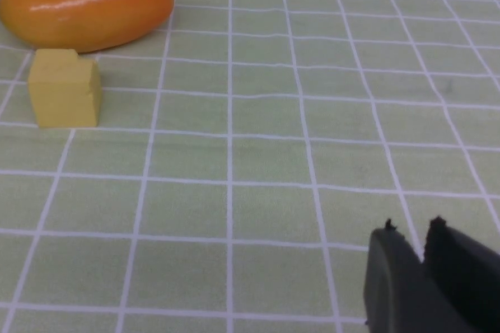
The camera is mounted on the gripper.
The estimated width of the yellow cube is 4.5 cm.
